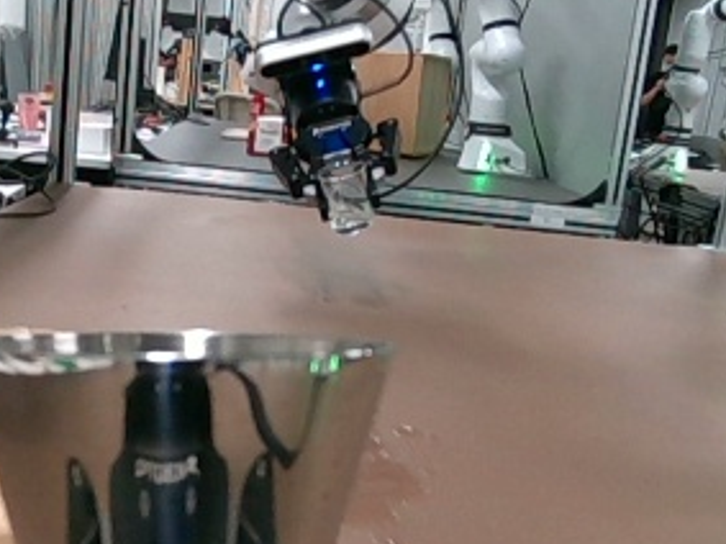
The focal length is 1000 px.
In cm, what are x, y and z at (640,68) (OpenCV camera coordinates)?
(62.9, -46.5, 238.1)

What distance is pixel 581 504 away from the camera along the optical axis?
0.569 meters

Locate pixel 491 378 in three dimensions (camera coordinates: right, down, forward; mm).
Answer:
(100, 85, 803)

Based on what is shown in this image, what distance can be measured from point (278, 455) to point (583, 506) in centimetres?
49.4

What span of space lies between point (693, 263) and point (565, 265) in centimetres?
27.9

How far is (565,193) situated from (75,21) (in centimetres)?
140.2

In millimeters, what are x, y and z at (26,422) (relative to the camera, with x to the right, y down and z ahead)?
(-35, 15, 99)

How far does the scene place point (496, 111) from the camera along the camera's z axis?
2960 millimetres

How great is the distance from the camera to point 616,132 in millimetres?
2423

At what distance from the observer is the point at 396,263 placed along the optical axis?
1.294 metres

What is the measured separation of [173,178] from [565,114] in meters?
1.212

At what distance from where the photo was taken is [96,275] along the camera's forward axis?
3.298 feet

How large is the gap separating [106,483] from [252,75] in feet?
2.943

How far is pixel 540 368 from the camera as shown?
85.8 cm

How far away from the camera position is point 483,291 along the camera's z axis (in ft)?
3.869

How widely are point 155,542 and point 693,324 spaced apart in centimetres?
108.6

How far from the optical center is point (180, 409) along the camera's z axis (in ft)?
0.321

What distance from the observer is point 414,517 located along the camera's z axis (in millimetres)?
521
